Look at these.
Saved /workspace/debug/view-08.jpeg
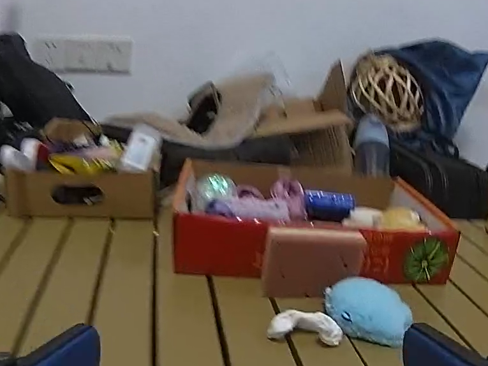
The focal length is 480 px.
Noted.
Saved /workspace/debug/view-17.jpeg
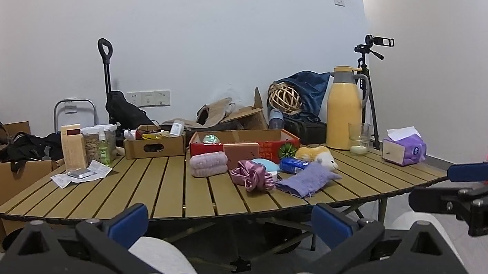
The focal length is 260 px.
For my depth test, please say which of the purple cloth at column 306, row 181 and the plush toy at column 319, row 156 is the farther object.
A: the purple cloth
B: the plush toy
B
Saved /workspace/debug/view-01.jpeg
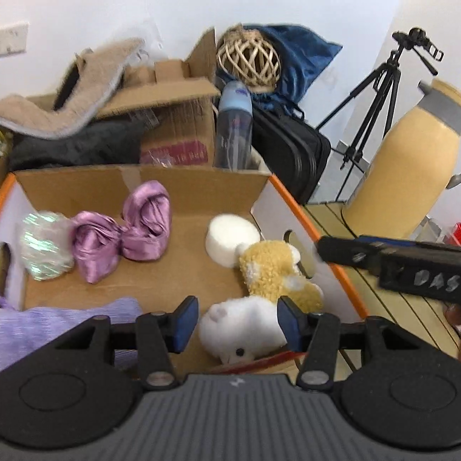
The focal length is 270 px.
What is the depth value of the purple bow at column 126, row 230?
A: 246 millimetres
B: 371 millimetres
A
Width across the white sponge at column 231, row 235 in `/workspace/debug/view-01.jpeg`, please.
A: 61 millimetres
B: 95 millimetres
A
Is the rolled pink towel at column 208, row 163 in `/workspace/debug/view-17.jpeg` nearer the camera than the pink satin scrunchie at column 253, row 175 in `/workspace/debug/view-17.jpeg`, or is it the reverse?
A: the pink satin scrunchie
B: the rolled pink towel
A
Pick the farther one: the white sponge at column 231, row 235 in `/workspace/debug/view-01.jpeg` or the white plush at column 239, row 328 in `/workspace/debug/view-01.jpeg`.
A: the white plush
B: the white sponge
B
